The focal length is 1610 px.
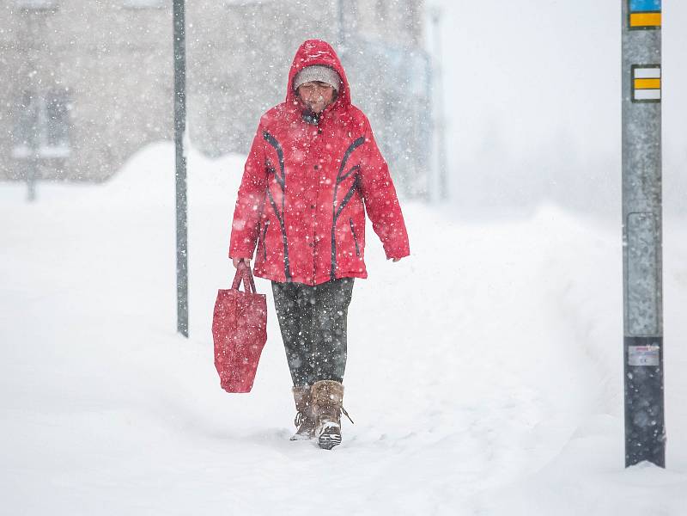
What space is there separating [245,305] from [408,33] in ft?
153

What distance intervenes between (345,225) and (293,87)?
2.28 ft

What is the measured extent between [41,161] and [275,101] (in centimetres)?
673

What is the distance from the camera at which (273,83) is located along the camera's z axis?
4500 centimetres

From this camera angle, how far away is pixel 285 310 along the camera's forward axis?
25.4 ft

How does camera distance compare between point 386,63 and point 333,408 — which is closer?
point 333,408

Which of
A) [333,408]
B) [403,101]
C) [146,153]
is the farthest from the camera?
[403,101]

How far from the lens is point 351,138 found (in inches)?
298

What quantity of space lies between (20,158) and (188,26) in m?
6.60

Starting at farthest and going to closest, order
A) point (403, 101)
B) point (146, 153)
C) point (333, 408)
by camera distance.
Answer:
point (403, 101) → point (146, 153) → point (333, 408)

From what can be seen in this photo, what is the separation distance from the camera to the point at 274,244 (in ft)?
24.7

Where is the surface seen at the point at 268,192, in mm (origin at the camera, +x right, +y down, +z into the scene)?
(-358, -313, 7652)

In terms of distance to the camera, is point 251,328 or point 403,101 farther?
point 403,101

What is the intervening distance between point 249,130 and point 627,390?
4009 cm

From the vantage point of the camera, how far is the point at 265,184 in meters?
7.75

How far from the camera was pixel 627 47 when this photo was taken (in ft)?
16.4

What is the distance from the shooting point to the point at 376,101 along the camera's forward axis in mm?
48562

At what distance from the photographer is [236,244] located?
7742mm

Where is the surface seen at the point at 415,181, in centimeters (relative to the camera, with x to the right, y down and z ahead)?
(227, -240, 5075)

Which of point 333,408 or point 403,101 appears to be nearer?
point 333,408

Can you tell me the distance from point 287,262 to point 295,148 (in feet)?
1.75

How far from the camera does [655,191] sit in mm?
4992

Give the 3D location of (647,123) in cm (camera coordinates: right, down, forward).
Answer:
(94, -42, 497)
